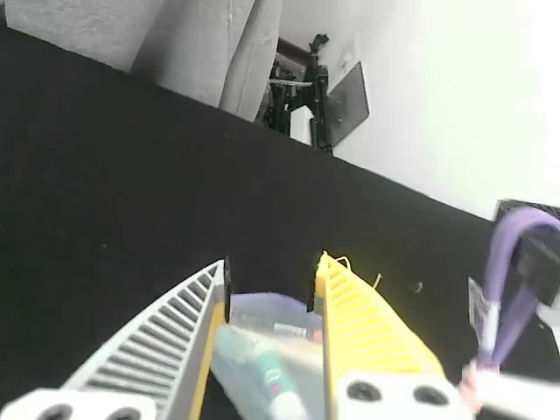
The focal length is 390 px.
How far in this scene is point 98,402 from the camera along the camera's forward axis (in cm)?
6.5

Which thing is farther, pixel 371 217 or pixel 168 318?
pixel 371 217

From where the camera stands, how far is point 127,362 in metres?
0.081

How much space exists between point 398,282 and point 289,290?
0.178 meters

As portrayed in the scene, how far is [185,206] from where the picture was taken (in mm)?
500

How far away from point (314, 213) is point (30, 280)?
36.0cm

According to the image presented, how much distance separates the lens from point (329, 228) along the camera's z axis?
575 mm

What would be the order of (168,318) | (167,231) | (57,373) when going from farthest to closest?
(167,231) > (57,373) > (168,318)

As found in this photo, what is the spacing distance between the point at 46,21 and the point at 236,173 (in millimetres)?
291

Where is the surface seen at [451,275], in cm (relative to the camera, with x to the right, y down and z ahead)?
(26.8, 10.2, 62.2)

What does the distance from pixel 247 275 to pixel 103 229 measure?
0.555ft

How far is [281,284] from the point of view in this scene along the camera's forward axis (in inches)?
19.11

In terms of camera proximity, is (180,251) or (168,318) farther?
(180,251)

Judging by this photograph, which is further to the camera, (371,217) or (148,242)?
(371,217)

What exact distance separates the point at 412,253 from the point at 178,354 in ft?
1.892

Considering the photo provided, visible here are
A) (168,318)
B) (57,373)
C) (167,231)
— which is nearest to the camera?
(168,318)

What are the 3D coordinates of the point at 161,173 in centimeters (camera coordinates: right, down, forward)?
(-15.4, -4.8, 51.3)

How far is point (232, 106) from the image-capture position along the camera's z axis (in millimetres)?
598

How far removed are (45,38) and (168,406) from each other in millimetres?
556

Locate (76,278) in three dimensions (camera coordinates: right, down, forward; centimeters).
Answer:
(-20.2, 6.8, 39.4)

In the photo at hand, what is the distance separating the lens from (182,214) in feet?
1.610

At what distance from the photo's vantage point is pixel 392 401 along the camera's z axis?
0.078 meters

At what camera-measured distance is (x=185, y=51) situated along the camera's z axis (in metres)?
0.510
